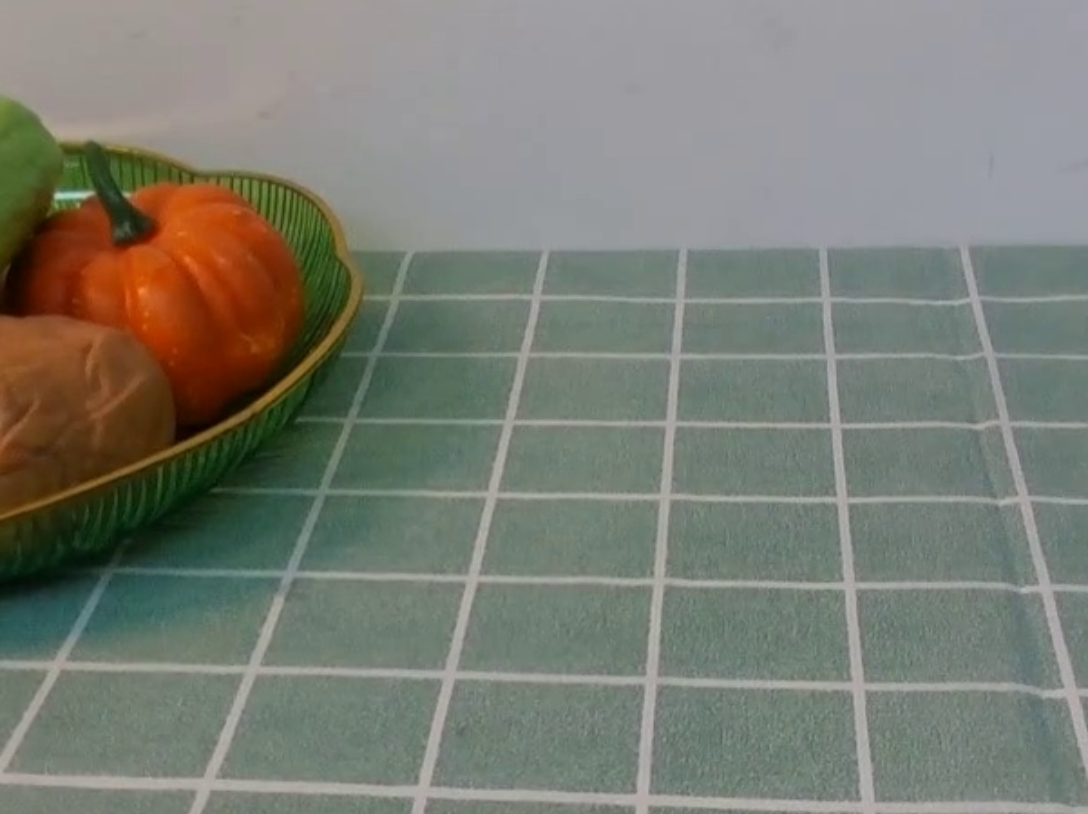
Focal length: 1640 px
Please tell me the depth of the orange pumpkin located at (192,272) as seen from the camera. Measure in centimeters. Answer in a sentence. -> The orange pumpkin located at (192,272) sits about 45.7cm away.
